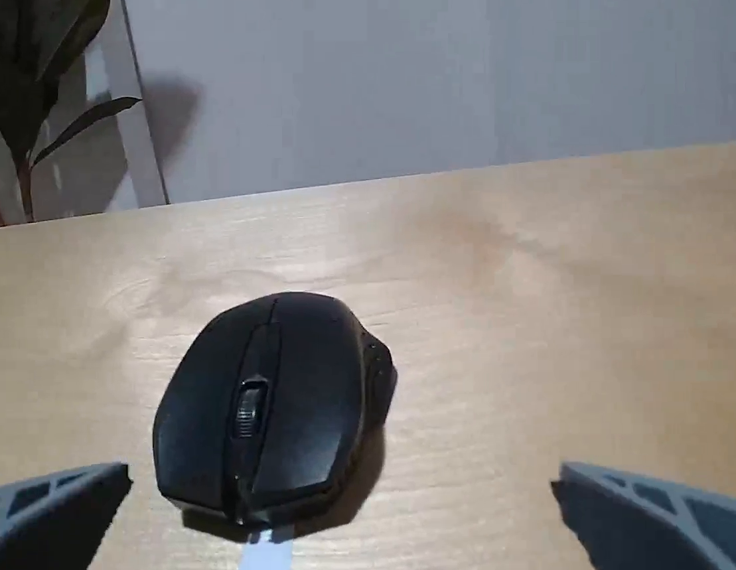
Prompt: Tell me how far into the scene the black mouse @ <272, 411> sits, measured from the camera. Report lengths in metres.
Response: 0.17

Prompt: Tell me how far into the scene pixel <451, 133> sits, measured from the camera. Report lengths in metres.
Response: 1.47

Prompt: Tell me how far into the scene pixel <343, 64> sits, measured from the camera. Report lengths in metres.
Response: 1.42

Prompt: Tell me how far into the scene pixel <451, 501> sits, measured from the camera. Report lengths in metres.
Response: 0.17

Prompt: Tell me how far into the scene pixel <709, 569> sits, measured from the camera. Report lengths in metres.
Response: 0.07

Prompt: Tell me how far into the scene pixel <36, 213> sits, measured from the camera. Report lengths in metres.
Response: 1.33

